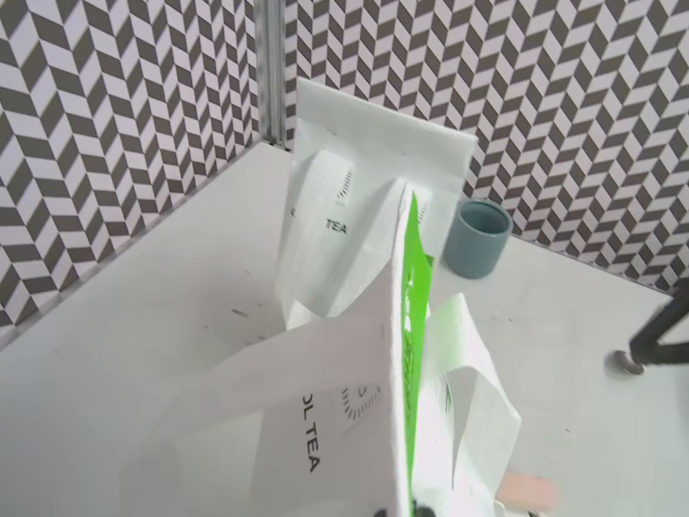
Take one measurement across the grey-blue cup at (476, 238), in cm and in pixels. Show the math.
Actual size ≈ 10.2 cm
Edge pixels: (464, 276), (490, 201)
Apparent size = √((490 − 464)² + (276 − 201)²) = 79 px
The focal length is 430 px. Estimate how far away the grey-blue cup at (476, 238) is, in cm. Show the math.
Depth = focal length × actual size ÷ apparent size = 430 × 10.2 ÷ 79 = 55.5 cm
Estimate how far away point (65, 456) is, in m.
0.35
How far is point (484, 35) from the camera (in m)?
0.57
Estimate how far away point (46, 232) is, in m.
0.42
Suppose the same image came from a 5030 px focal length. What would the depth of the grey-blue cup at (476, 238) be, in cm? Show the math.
Depth = focal length × actual size ÷ apparent size = 5030 × 10.2 ÷ 79 = 649.4 cm
